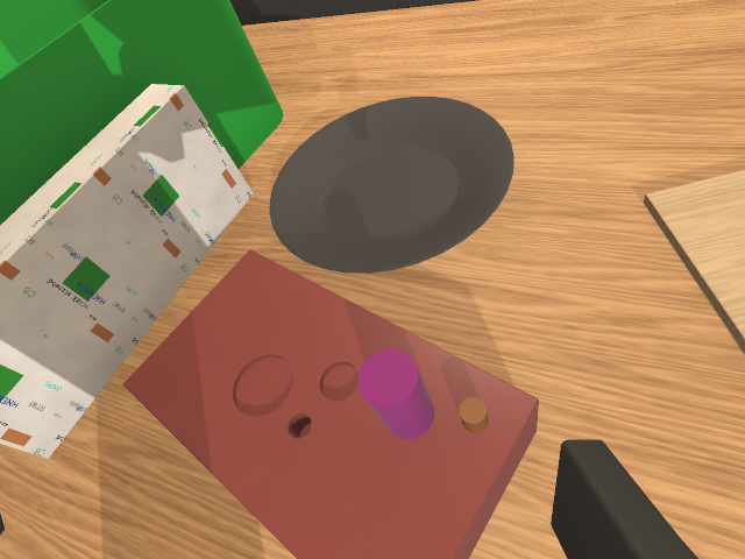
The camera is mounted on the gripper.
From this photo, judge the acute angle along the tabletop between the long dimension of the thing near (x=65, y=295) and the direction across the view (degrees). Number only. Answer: 63
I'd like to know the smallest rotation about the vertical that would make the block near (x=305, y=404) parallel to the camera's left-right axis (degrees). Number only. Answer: 37
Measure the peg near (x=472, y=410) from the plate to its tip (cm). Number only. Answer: 1.2
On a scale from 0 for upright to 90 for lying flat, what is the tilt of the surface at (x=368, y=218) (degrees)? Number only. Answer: 90
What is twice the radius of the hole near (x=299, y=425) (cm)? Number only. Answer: 1.2
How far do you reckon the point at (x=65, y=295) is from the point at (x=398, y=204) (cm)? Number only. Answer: 23.7
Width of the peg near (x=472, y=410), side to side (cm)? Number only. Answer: 1.2
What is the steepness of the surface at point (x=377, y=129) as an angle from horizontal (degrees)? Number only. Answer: 30
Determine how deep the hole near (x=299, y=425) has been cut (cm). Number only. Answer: 1.5
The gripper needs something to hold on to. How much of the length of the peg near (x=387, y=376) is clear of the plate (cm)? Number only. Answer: 4.2
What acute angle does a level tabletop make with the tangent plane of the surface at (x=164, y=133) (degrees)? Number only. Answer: 90
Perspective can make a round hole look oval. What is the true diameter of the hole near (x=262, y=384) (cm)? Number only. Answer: 3.5
